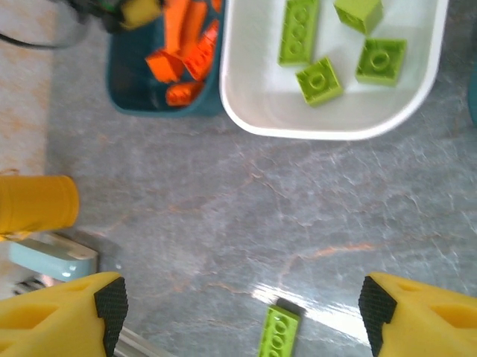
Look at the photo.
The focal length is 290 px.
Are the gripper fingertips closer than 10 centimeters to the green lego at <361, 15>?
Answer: no
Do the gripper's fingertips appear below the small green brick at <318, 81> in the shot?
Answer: Yes.
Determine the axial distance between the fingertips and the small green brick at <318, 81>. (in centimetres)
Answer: 20.2 centimeters.
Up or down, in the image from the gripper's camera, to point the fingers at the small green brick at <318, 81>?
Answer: Up.
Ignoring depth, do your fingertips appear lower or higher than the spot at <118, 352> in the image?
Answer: Higher.
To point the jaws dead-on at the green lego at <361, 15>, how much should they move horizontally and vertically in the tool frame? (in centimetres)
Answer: Right: 9.6 centimeters, then up: 8.7 centimeters.
